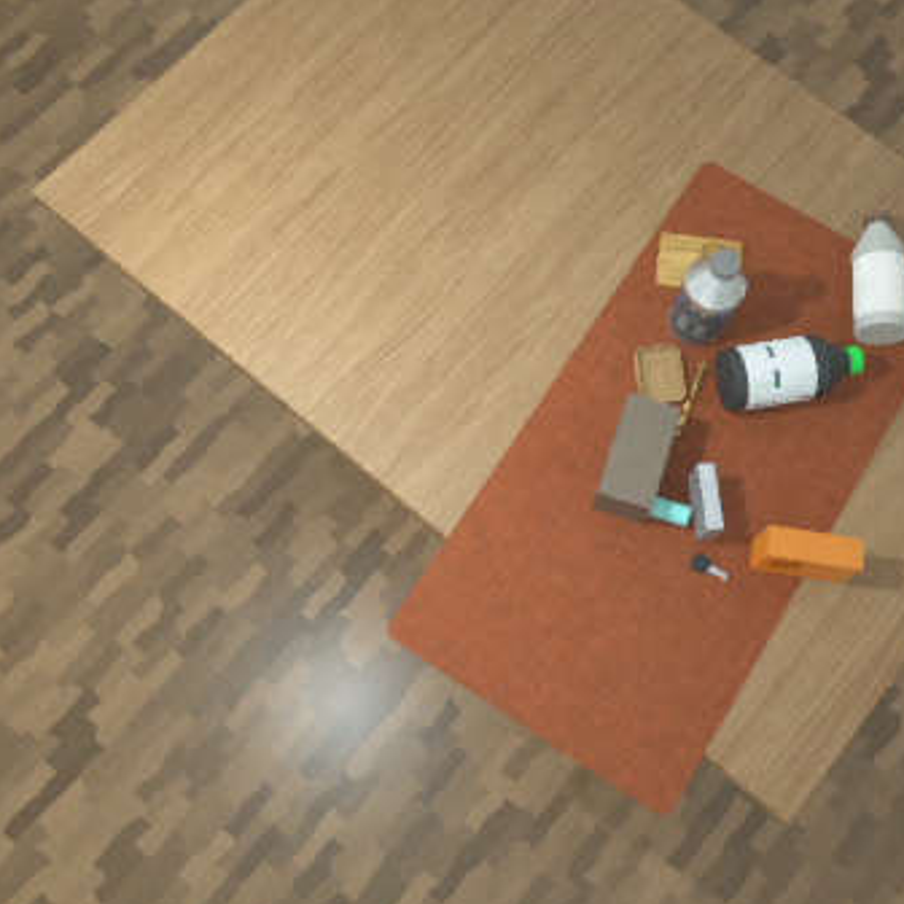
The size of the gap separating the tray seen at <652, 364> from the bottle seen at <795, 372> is 1.4 in.
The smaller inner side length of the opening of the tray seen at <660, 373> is 1.8 in.
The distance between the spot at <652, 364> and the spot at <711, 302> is 4.7 in.
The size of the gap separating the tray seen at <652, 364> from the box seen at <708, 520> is 3.4 in.
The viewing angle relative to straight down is 18 degrees.
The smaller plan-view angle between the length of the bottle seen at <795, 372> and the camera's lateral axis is 10 degrees.
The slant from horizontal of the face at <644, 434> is 0 degrees.
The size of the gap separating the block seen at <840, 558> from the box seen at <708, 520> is 1.7 in.
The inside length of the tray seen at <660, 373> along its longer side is 2.5 in.
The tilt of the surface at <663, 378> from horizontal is 1 degree.
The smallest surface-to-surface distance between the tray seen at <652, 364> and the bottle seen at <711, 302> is 0.4 in.
